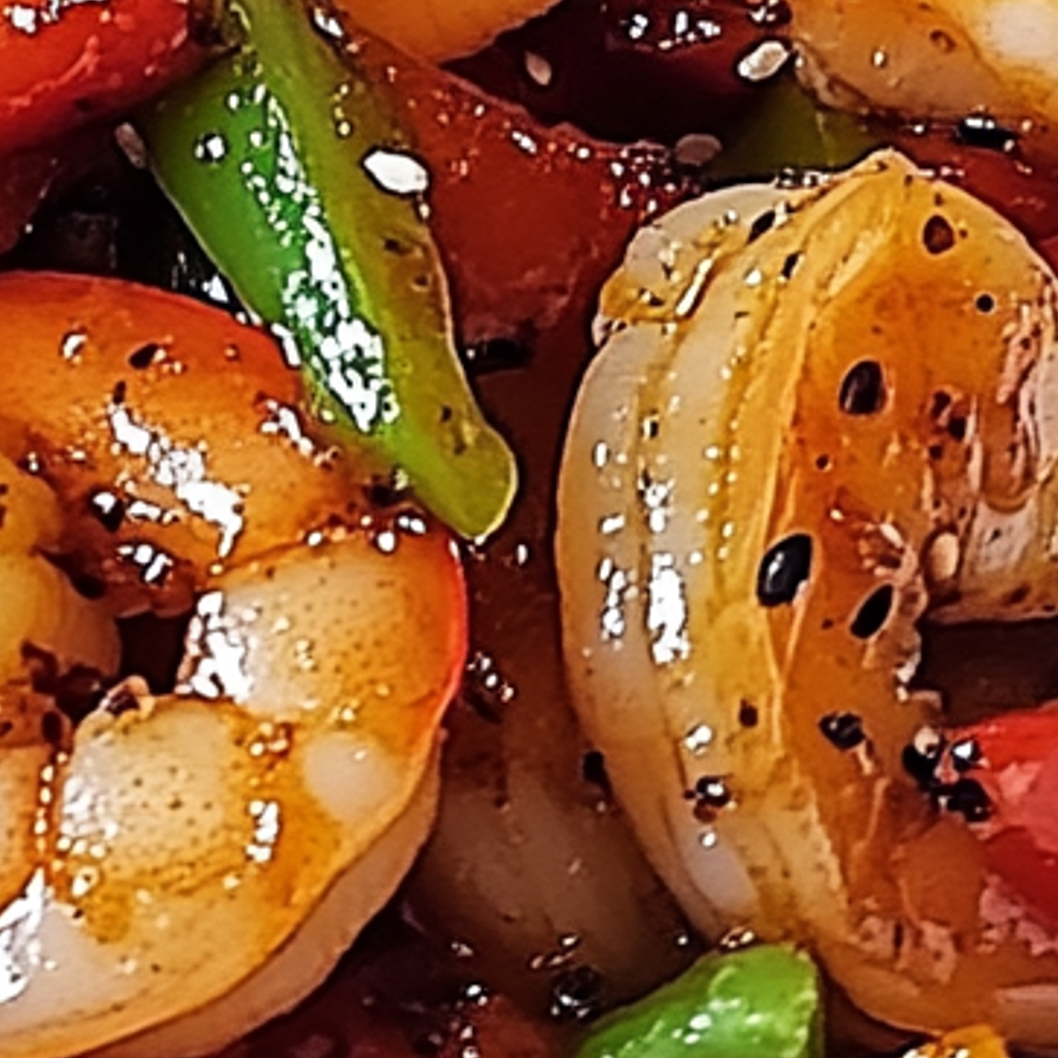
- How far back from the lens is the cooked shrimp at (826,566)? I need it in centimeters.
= 28.6
